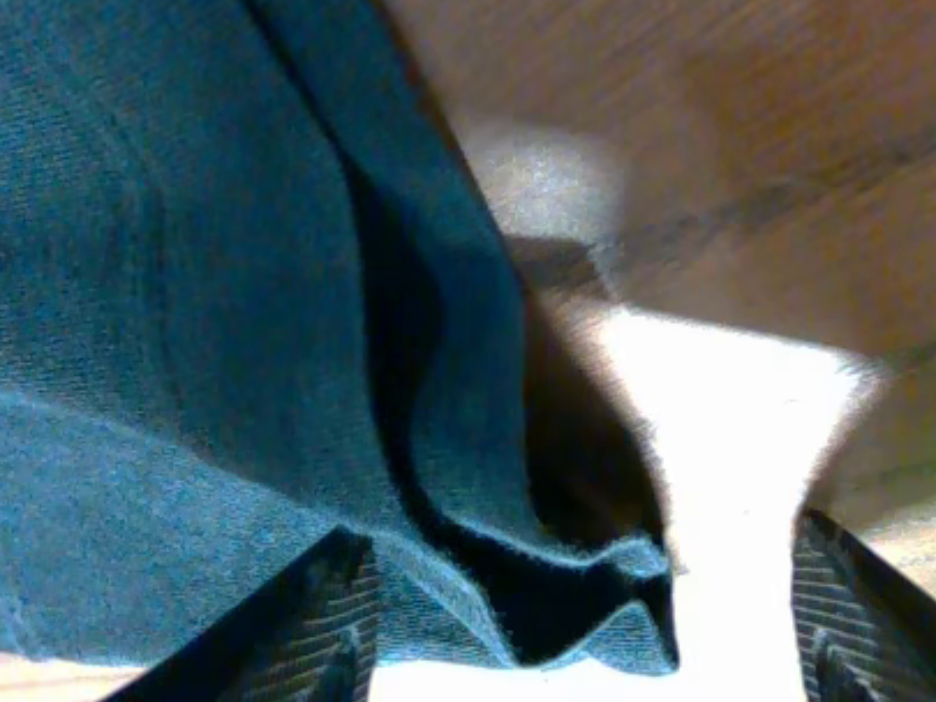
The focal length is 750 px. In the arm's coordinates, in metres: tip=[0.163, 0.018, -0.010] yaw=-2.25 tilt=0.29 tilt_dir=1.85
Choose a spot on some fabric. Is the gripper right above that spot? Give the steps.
Fabric: pixel (183, 296)
Where the gripper would land: (580, 571)
Error right in the picture: about -0.043 m
Error up in the picture: about 0.037 m
Picture right, in the arm's axes = (cos(yaw), sin(yaw)) = (cos(-2.25), sin(-2.25)) = (-0.628, -0.778)
Picture up, in the arm's axes = (-sin(yaw), cos(yaw)) = (0.778, -0.628)
Move = error right * picture right + error up * picture up = -0.043 * (-0.628, -0.778) + 0.037 * (0.778, -0.628) = (0.056, 0.010) m
New position = tip + move = (0.163, 0.018) + (0.056, 0.010) = (0.219, 0.028) m
Distance to move = sqrt(0.056^2 + 0.010^2) = 0.057 m
Lined up (within 0.02 m)? 0.057 >= 0.02, so no
